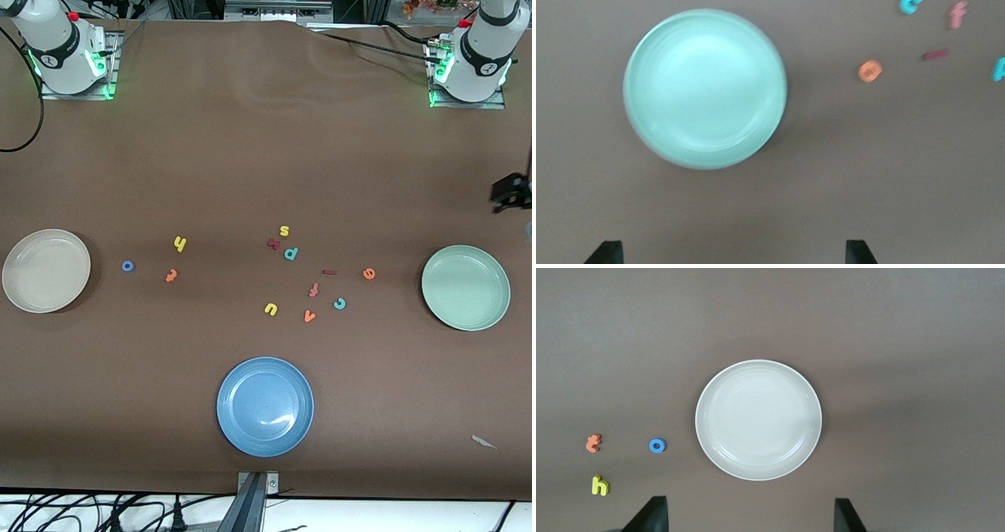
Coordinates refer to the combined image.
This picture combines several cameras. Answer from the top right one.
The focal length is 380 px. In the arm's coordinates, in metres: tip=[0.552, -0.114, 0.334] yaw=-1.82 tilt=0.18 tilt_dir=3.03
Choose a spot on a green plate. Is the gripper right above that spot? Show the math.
Green plate: pixel (705, 87)
Where the gripper would land: (744, 87)
Gap right in the image ≈ -0.051 m
Gap up in the image ≈ 0.001 m
Image right, in the arm's axes = (cos(yaw), sin(yaw)) = (cos(-1.82), sin(-1.82)) = (-0.247, -0.969)
Image up, in the arm's axes = (-sin(yaw), cos(yaw)) = (0.969, -0.247)
Move = gap right · image right + gap up · image up = -0.051 · (-0.247, -0.969) + 0.001 · (0.969, -0.247) = (0.014, 0.049) m
New position = tip + move = (0.552, -0.114) + (0.014, 0.049) = (0.566, -0.065) m
Length of the move = √(0.014² + 0.049²) = 0.051 m
Lined up (within 0.02 m)? 0.051 ≥ 0.02, so no
